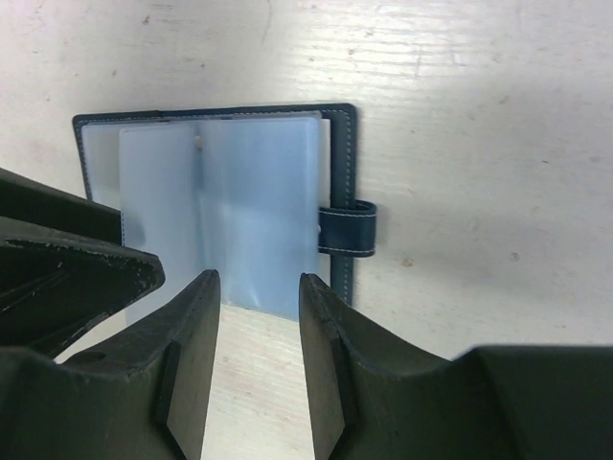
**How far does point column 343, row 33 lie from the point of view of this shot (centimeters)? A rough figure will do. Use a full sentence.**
The depth of point column 343, row 33 is 18 centimeters.

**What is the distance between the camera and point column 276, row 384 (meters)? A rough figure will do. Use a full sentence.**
Looking through the camera, point column 276, row 384 is about 0.24 meters away.

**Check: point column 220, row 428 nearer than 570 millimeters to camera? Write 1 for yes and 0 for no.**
1

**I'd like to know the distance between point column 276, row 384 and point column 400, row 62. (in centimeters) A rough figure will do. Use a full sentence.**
Point column 276, row 384 and point column 400, row 62 sit about 18 centimeters from each other.

